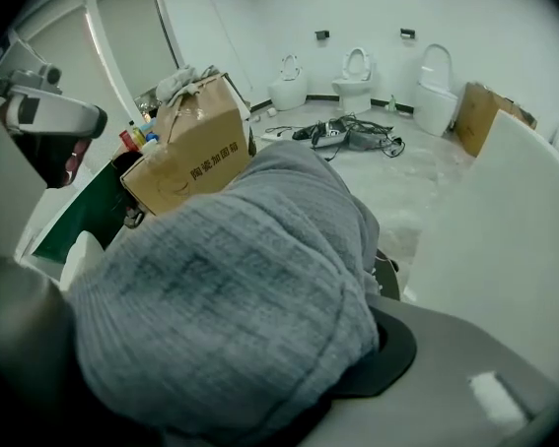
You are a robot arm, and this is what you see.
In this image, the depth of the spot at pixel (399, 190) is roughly twenty-six inches.
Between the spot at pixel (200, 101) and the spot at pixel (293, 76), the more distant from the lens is the spot at pixel (293, 76).
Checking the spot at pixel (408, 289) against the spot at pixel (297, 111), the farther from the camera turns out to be the spot at pixel (297, 111).
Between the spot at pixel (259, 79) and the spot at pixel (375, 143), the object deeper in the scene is the spot at pixel (259, 79).
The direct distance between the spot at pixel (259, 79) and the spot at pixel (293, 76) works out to twenty-nine inches.
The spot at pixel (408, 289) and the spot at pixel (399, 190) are twenty-one inches apart.
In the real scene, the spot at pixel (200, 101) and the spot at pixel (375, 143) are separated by forty-five inches, point to point.
